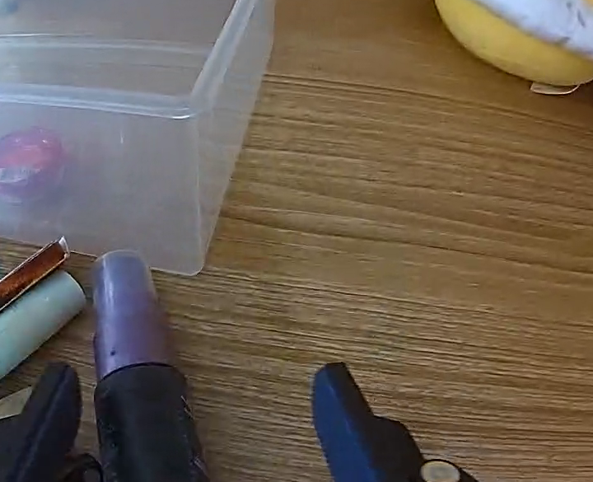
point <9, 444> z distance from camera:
72 mm
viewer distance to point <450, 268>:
178 mm
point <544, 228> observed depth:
195 mm
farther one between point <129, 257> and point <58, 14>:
point <58, 14>
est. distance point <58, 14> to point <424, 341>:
266 mm
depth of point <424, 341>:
159 mm
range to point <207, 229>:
159 mm
